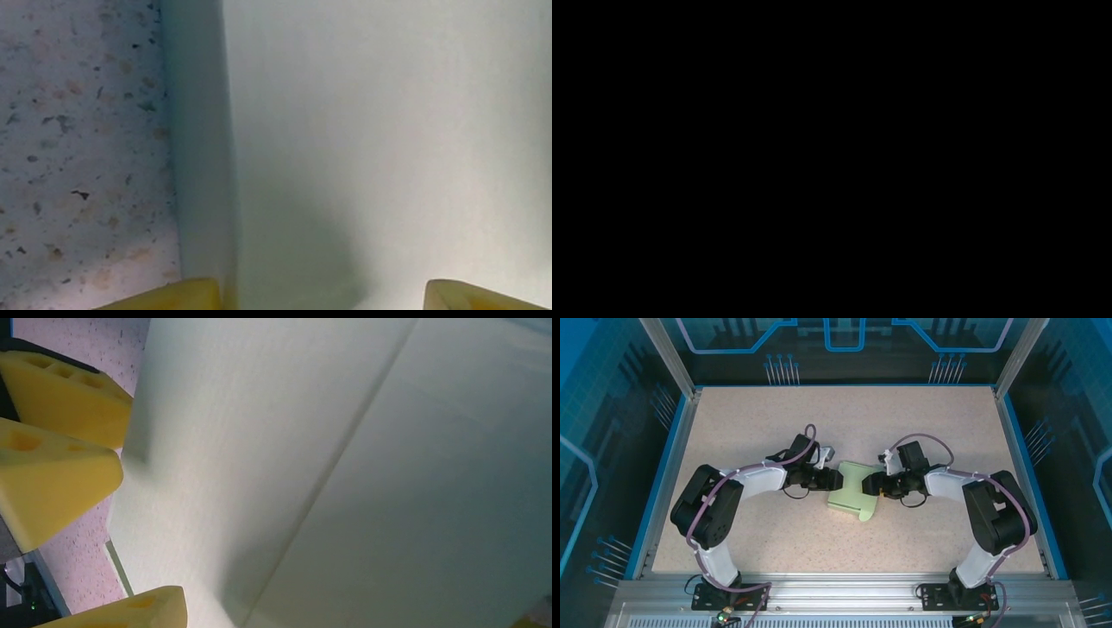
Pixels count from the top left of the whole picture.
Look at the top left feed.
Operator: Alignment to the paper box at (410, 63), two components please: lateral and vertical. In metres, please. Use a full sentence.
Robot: The in-plane displacement between the gripper axis and the paper box at (410, 63) amounts to 0.017 m to the right and 0.035 m up.
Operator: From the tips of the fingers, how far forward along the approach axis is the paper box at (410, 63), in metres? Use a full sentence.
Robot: Looking down the gripper's axis, the fingertips are behind the paper box at (410, 63) by 0.028 m.
